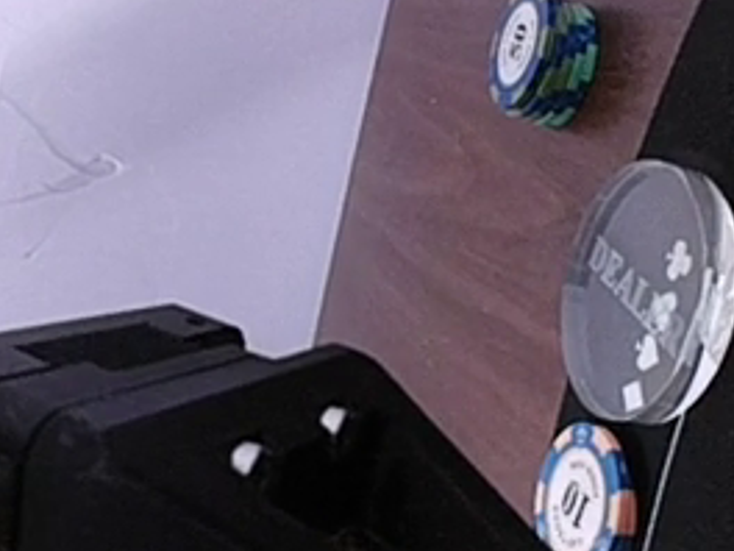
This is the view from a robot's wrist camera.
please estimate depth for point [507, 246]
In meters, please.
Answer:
0.304 m
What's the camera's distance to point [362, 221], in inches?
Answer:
18.6 in
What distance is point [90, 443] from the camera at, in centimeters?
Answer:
8.6 cm
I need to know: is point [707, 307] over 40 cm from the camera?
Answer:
No
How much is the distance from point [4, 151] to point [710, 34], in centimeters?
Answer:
44.5 cm
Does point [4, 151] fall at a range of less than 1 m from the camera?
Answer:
Yes
